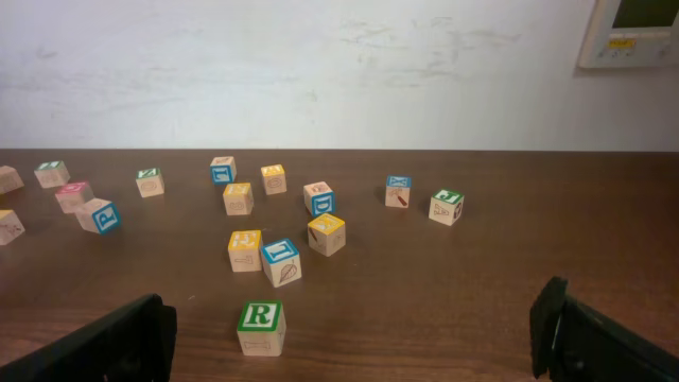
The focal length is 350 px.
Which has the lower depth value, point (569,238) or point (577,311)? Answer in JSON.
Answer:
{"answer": "point (577,311)"}
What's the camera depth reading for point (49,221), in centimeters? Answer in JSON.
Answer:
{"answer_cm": 44.9}
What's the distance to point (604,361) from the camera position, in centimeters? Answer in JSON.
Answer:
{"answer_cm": 6.8}
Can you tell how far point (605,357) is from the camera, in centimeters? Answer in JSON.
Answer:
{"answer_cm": 6.7}
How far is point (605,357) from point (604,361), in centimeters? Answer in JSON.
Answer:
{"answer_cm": 0.1}
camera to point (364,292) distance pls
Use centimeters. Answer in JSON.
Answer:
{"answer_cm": 32.8}
